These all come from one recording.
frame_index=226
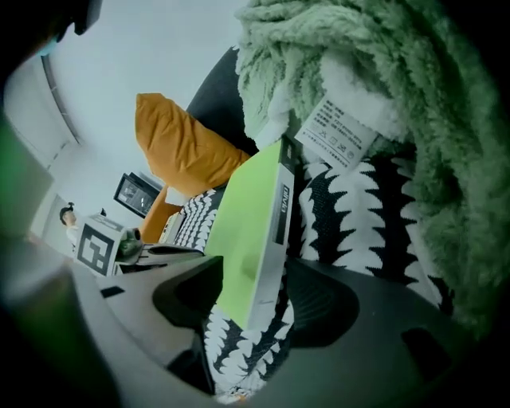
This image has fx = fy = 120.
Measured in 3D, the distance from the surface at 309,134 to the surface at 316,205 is 7 cm.
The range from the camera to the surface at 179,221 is 49 cm.
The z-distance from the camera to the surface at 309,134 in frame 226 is 10 cm.
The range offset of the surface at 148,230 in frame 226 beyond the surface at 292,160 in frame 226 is 40 cm.
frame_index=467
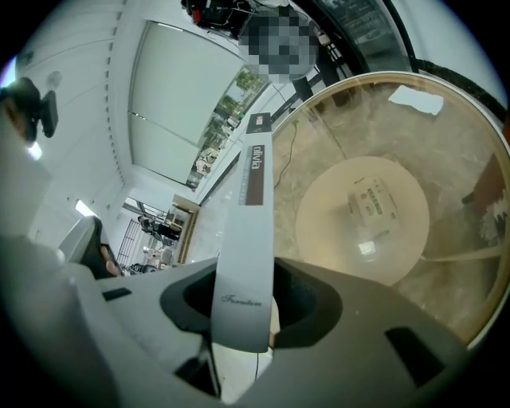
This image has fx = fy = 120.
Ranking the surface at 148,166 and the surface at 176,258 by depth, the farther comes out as the surface at 176,258.
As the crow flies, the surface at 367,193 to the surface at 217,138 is 247 cm.
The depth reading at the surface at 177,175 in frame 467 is 302 cm.
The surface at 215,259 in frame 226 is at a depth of 8 cm.
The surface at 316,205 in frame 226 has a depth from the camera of 11 cm.
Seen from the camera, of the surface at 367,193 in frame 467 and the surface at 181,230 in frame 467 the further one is the surface at 181,230 in frame 467.
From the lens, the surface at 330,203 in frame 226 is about 10 cm away.
